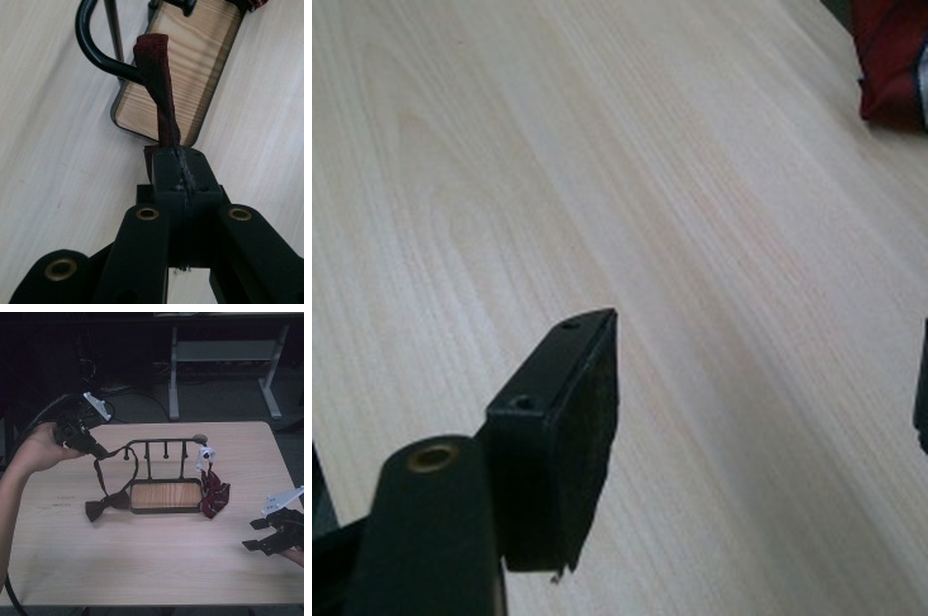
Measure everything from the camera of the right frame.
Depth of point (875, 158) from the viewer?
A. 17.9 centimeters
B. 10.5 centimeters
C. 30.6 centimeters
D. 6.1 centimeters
A

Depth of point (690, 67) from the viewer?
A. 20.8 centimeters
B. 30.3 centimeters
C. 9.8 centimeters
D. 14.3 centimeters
A

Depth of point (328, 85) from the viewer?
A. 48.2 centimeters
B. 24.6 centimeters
B

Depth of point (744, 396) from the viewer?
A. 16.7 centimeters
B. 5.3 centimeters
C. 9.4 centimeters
A

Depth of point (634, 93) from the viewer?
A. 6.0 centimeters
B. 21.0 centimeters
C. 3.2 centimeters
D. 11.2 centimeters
B

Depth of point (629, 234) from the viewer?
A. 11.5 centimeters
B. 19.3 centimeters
B

